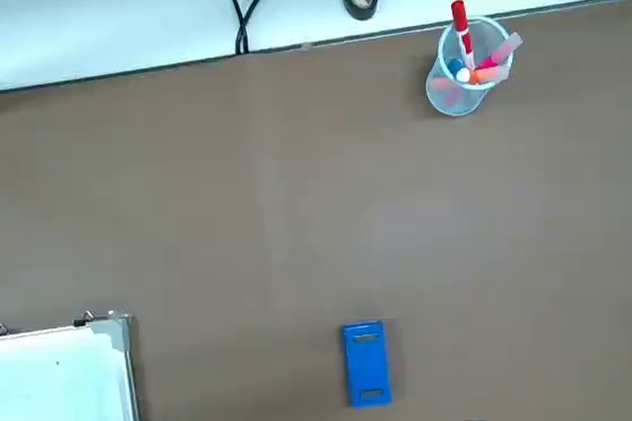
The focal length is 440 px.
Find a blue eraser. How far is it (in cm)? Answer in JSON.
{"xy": [365, 348], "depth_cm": 57.0}
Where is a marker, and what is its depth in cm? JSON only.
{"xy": [460, 33], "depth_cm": 51.4}
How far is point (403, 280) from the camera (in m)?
0.606
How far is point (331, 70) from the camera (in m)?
0.609
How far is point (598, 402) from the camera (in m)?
0.609
